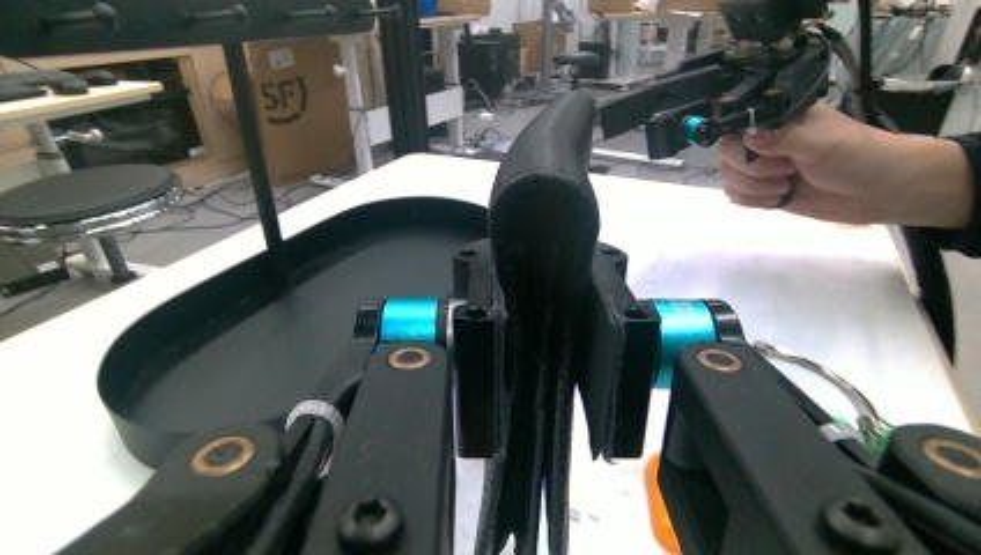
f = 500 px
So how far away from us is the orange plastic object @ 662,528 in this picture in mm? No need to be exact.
about 201 mm
